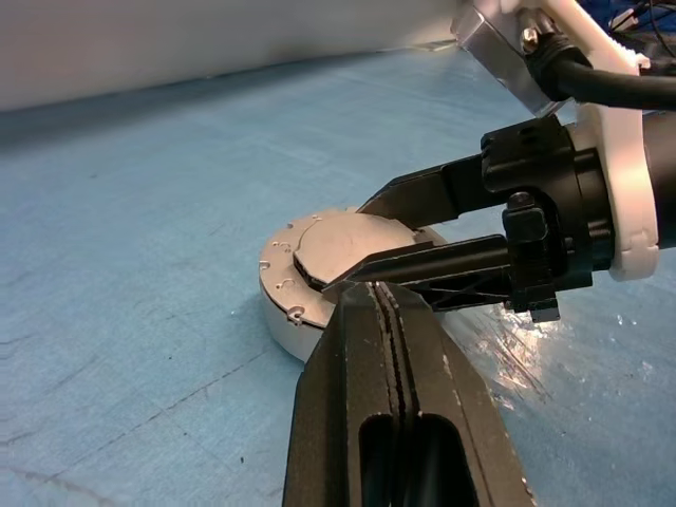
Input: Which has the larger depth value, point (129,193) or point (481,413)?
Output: point (129,193)
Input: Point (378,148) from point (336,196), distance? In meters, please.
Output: 0.112
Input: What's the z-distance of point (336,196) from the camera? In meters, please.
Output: 0.325
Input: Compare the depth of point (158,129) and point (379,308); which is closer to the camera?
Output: point (379,308)
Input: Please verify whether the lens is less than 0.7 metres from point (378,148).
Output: yep
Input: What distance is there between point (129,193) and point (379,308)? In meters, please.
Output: 0.292
